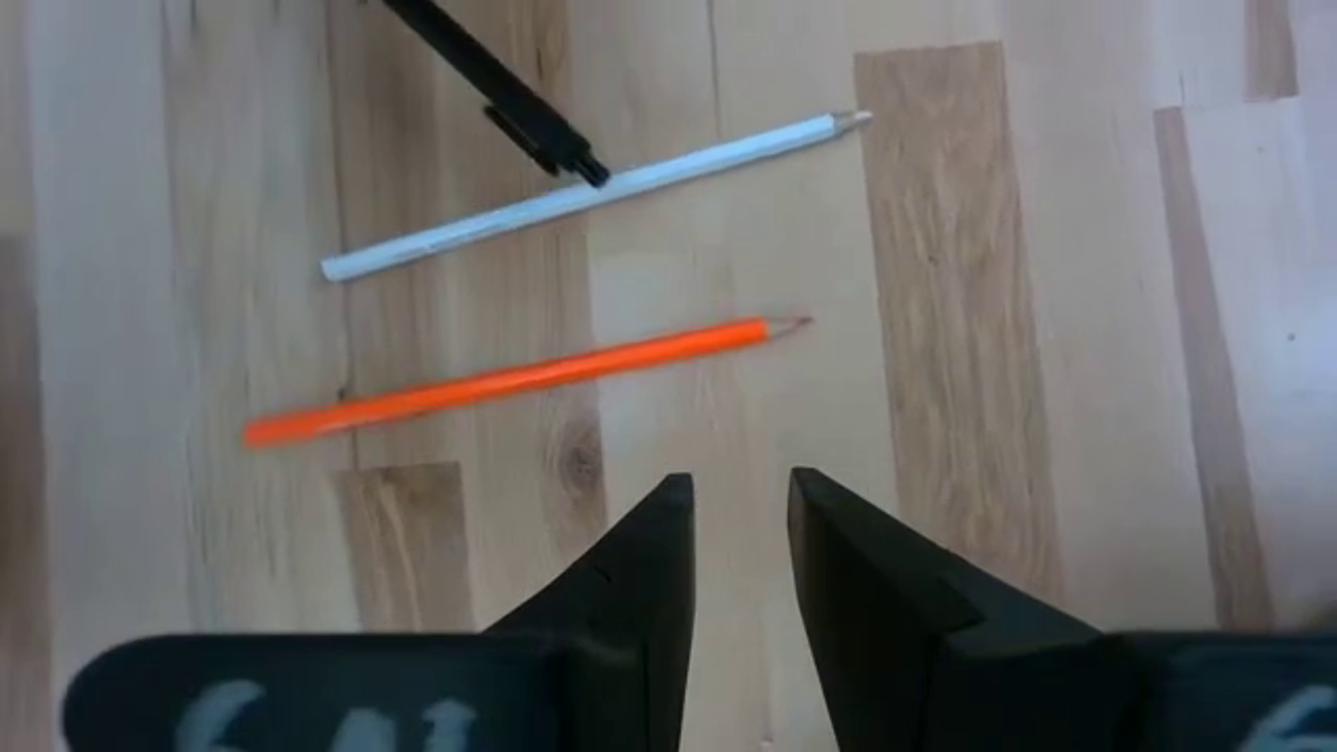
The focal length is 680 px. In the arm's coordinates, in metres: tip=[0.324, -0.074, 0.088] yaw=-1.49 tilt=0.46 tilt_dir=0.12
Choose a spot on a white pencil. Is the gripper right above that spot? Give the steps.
White pencil: at (596, 195)
Where the gripper would land: (716, 479)
Offset right in the picture ≈ -0.036 m
Offset up in the picture ≈ 0.087 m
Picture right, in the arm's axes = (cos(yaw), sin(yaw)) = (cos(-1.49), sin(-1.49)) = (0.081, -0.997)
Picture up, in the arm's axes = (-sin(yaw), cos(yaw)) = (0.997, 0.081)
Move = offset right × picture right + offset up × picture up = -0.036 × (0.081, -0.997) + 0.087 × (0.997, 0.081) = (0.084, 0.043) m
New position = tip + move = (0.324, -0.074) + (0.084, 0.043) = (0.408, -0.031) m
Distance to move = √(0.084² + 0.043²) = 0.094 m
Lined up (within 0.02 m)? 0.094 ≥ 0.02, so no
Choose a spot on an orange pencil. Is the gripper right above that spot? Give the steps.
Orange pencil: at (525, 374)
Where the gripper would land: (716, 479)
Offset right in the picture ≈ -0.058 m
Offset up in the picture ≈ 0.032 m
Picture right, in the arm's axes = (cos(yaw), sin(yaw)) = (cos(-1.49), sin(-1.49)) = (0.081, -0.997)
Picture up, in the arm's axes = (-sin(yaw), cos(yaw)) = (0.997, 0.081)
Move = offset right × picture right + offset up × picture up = -0.058 × (0.081, -0.997) + 0.032 × (0.997, 0.081) = (0.027, 0.060) m
New position = tip + move = (0.324, -0.074) + (0.027, 0.060) = (0.351, -0.014) m
Distance to move = √(0.027² + 0.060²) = 0.066 m
Lined up (within 0.02 m)? 0.066 ≥ 0.02, so no
